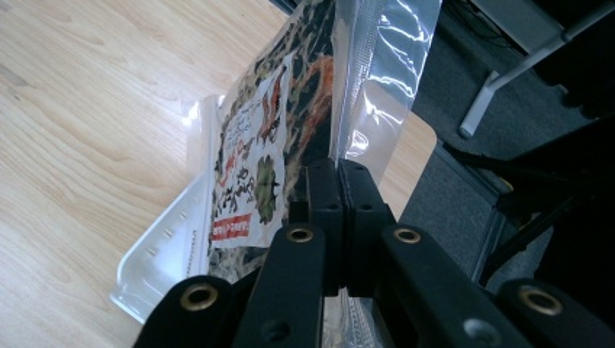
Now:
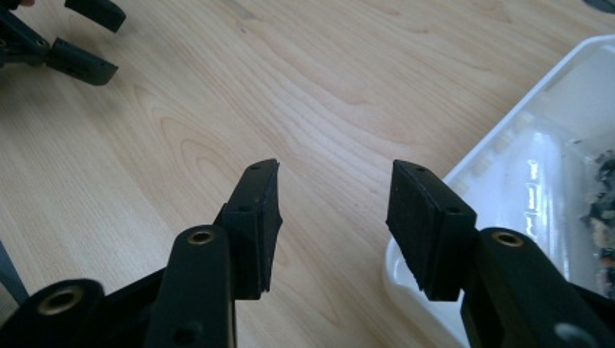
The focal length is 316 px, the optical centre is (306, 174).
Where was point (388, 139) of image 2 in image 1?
[143, 185]
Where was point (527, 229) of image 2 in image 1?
hidden
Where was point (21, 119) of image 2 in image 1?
out of view
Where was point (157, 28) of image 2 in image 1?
out of view
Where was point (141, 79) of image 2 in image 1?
out of view
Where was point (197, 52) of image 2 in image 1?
out of view
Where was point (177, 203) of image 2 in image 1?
out of view
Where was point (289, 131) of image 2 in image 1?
[67, 186]
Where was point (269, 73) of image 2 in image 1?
[46, 138]
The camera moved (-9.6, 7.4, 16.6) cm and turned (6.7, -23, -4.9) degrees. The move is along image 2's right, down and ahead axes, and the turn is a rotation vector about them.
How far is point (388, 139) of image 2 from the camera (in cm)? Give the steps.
Same point in image 1: (143, 185)
Lens distortion: small
With the camera's turn undone = (143, 185) rotated by (-6.7, 23, 4.9) degrees = (280, 212)
Disparity in x = 280 − 388 = -108 px
Pixels from centre = 280 − 306 = -26 px
Depth = (focal length × move right − pixels from centre × move ahead) ÷ disparity = (316 × (-9.6) − (-26) × 16.6) ÷ (-108) = (-3033.6 − (-431.6)) ÷ (-108) = -2602 ÷ (-108) = 24.1 cm
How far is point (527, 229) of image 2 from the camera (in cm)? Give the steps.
Same point in image 1: hidden, so can't triangulate
Depth by eye ≈ 20.3 cm
